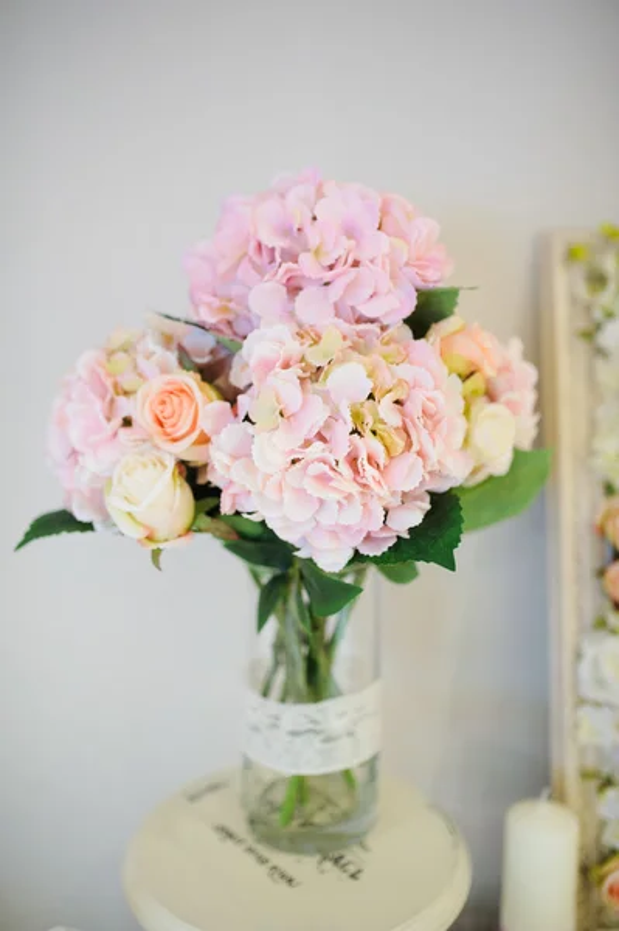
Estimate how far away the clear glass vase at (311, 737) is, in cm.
81.7
